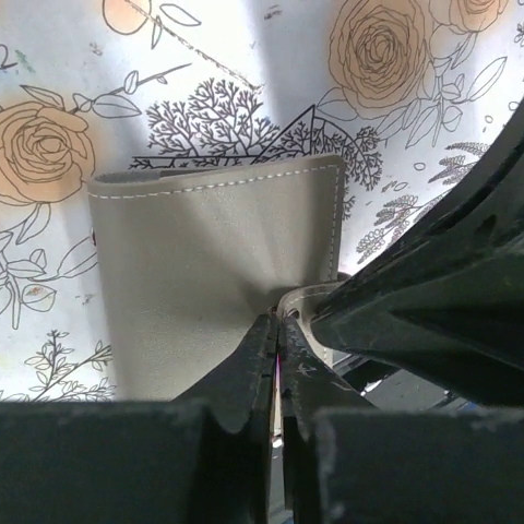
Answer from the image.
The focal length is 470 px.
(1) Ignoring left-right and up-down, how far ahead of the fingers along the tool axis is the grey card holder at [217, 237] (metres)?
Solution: 0.010
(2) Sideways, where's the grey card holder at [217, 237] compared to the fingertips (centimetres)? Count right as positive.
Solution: -1.6
